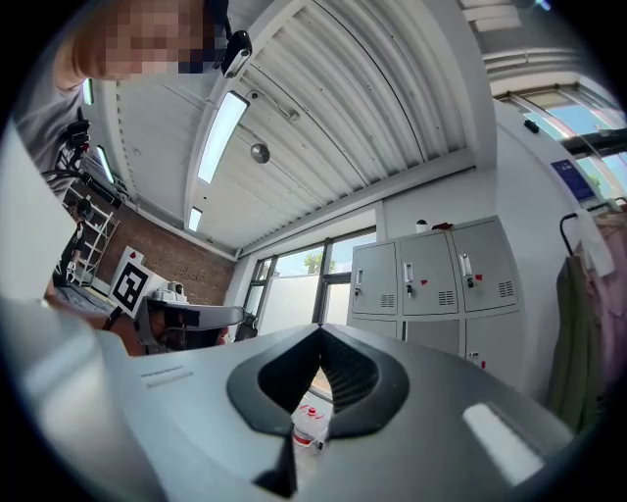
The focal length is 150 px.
spatial distance point column 254, row 207 to the lockers at column 431, row 271: 2771 millimetres
spatial distance point column 422, row 264 to point column 433, row 253: 82 millimetres
distance from camera to point column 274, row 137: 1394 millimetres
line length point column 355, row 300 to point column 239, row 203: 2654 millimetres
point column 254, row 207 observed depth: 2611 millimetres
point column 433, row 253 camera depth: 650 millimetres
